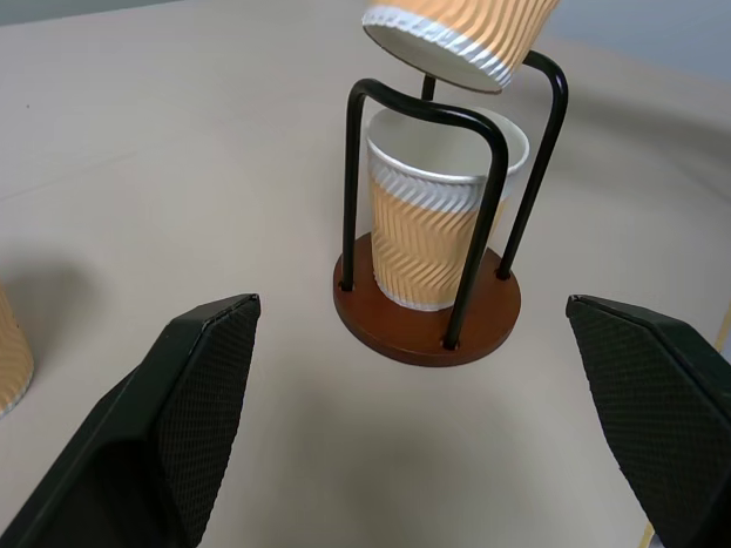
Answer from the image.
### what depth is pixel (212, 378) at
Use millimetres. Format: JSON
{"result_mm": 77}

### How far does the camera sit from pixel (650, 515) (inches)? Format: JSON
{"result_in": 3.0}

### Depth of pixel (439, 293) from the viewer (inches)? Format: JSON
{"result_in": 8.9}

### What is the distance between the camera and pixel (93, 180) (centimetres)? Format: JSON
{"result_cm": 32.4}

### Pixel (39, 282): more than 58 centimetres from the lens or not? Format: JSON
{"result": false}

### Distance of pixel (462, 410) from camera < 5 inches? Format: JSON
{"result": false}

